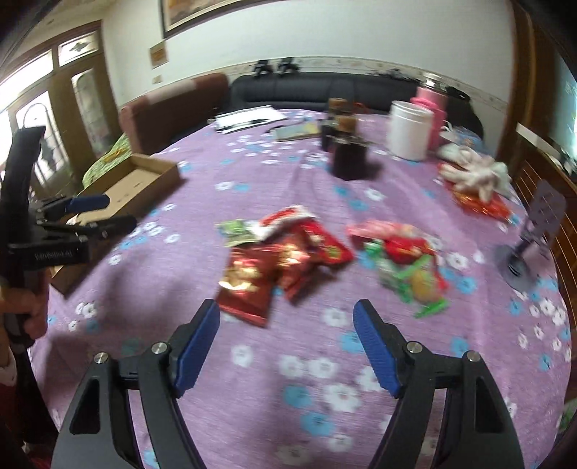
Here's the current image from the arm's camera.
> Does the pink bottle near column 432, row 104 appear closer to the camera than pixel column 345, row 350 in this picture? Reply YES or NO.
NO.
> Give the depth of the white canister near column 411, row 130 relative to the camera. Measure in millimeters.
Somewhere near 325 mm.
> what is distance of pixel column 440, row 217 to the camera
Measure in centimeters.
Somewhere near 23.4 cm.
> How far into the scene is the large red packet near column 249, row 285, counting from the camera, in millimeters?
184 mm, roughly.
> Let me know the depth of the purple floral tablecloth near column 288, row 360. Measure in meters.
Approximately 0.153 m.
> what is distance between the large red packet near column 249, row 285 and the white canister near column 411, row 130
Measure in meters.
That's roughly 0.385 m.
